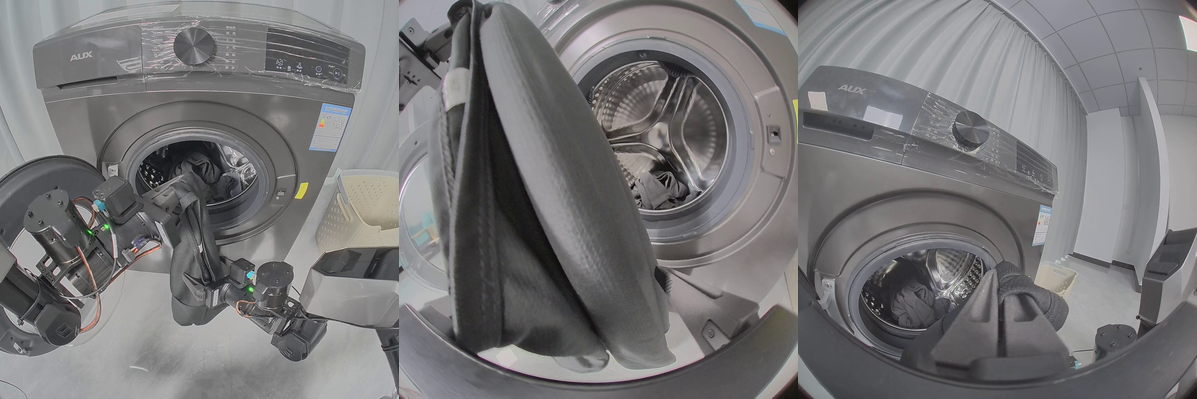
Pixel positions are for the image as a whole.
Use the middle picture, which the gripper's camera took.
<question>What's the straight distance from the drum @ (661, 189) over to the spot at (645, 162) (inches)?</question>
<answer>8.0 inches</answer>
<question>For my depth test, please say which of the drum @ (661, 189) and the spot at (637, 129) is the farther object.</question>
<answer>the spot at (637, 129)</answer>
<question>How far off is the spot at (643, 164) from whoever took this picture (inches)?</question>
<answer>19.0 inches</answer>
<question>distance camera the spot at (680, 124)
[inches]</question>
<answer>13.4 inches</answer>
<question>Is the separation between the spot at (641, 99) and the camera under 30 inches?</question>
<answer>yes</answer>
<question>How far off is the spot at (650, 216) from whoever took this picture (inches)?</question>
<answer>11.2 inches</answer>
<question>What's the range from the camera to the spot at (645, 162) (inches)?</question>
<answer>18.6 inches</answer>
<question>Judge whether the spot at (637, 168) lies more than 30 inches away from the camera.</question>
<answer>no</answer>
